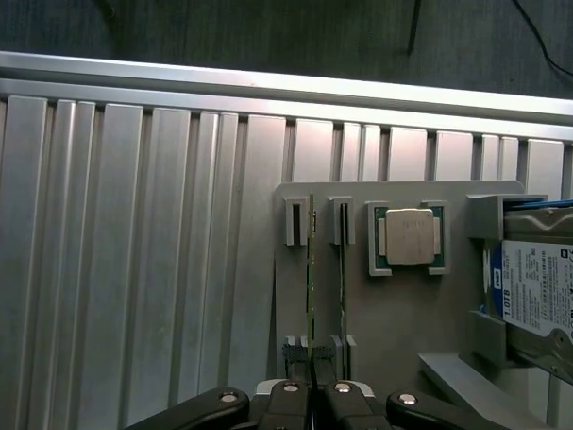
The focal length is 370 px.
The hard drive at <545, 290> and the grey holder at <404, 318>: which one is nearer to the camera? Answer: the hard drive
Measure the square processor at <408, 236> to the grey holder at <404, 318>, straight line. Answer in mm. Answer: approximately 68 mm
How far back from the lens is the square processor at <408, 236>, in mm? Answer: approximately 286 mm
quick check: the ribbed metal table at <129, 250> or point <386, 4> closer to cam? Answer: the ribbed metal table at <129, 250>
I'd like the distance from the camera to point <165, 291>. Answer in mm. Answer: approximately 305 mm
